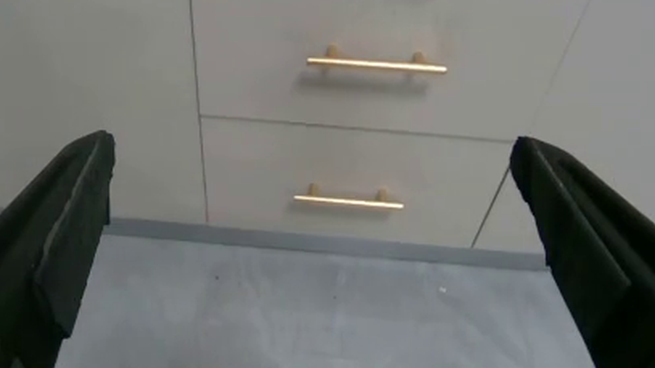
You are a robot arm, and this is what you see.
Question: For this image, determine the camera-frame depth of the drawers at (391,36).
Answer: 0.581m

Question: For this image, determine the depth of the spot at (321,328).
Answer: 0.783m

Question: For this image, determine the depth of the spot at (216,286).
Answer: 0.803m

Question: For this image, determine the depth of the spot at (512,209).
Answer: 0.807m

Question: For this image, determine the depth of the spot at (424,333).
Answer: 0.799m

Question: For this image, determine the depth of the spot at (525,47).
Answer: 0.597m

